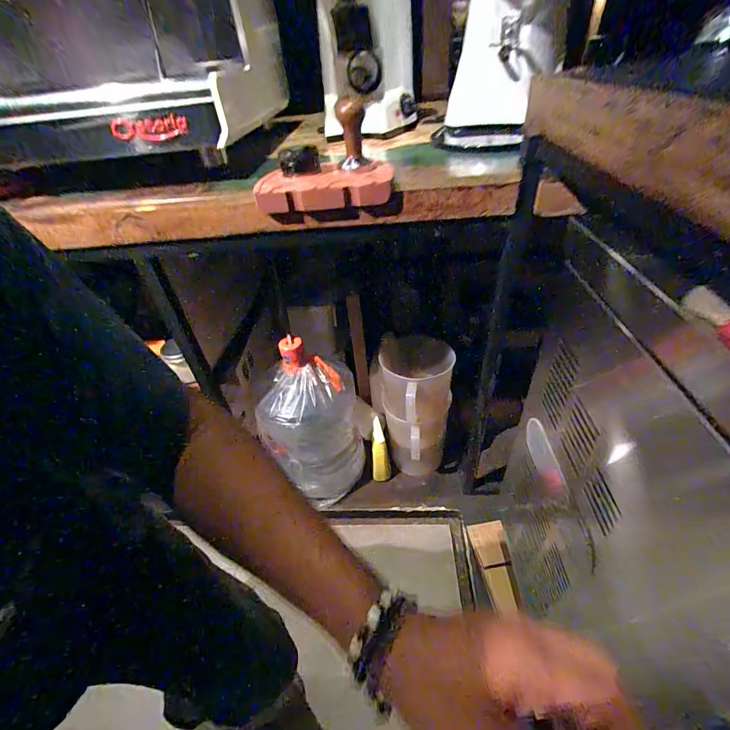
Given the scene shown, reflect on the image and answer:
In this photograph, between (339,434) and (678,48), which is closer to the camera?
(678,48)

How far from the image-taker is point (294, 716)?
2.365 feet

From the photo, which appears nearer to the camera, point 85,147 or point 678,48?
point 678,48

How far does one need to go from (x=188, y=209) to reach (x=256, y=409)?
48.0 centimetres

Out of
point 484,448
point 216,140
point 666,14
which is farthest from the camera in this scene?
point 484,448

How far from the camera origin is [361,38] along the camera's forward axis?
0.66 m

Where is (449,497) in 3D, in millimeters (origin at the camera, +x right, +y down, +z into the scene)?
(243, 379, 1038)

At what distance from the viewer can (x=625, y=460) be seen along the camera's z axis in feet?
2.88

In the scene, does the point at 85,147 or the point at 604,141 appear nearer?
the point at 604,141

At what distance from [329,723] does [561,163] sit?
1063 mm

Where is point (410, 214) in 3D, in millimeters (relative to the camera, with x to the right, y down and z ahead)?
(69, -226, 546)

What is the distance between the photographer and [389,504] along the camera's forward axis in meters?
1.06

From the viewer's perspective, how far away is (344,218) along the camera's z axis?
0.56m

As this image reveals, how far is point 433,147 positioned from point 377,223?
0.674ft

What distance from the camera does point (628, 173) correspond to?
51.8 cm

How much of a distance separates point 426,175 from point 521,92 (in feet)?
1.24

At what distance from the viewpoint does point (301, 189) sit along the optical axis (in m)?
0.54

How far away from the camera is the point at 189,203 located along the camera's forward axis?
0.53 meters

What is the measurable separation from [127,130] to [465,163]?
49.7 centimetres

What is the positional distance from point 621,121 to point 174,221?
2.091 feet

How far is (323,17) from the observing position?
1.676 feet

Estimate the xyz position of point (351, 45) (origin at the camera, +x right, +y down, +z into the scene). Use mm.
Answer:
(-25, -567, 644)

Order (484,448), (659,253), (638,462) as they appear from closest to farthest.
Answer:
(659,253)
(638,462)
(484,448)
